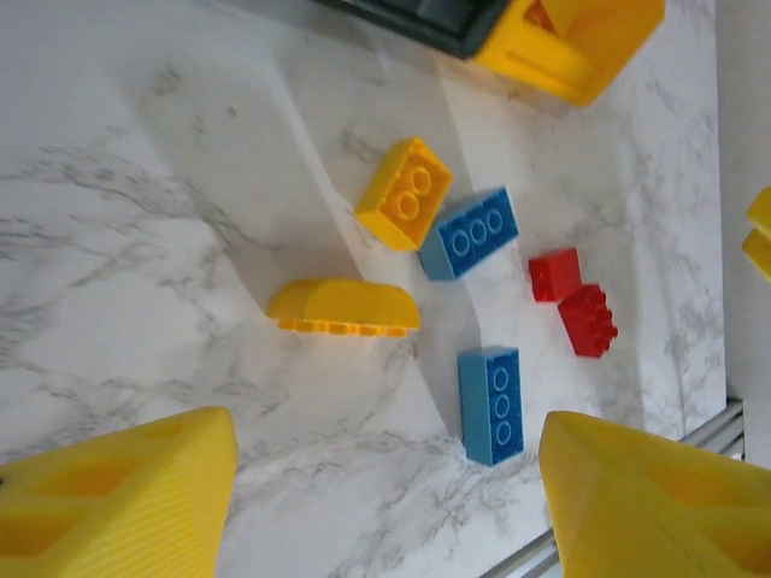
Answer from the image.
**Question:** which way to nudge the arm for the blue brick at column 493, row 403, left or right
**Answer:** right

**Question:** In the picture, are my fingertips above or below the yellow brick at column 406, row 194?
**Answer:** below

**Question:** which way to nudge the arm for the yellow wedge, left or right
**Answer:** left

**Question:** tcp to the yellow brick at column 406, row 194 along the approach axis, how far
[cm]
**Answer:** 15.5 cm

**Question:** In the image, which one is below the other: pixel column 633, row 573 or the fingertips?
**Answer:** pixel column 633, row 573

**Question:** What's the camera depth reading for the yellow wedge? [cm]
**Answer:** 19.5 cm

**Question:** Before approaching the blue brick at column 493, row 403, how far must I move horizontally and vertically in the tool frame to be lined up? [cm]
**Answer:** right 5.9 cm, down 11.9 cm

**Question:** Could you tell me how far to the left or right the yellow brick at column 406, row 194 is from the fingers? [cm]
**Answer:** right 0.7 cm

